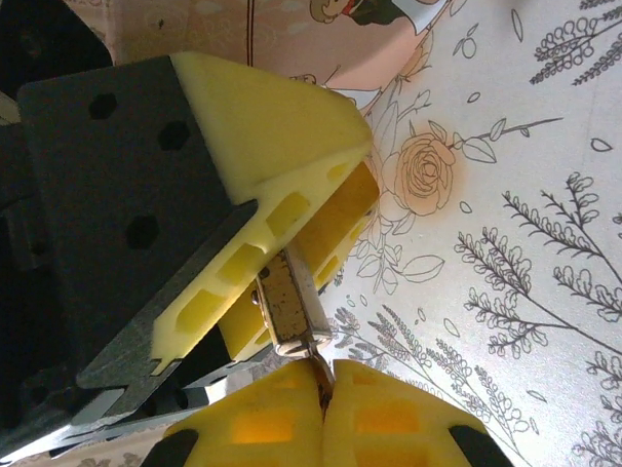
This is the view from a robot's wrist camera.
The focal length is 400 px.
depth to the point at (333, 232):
0.107 meters
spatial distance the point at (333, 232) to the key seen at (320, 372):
0.038 meters
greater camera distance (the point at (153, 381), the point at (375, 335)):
The point at (375, 335)
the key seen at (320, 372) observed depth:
0.083 meters
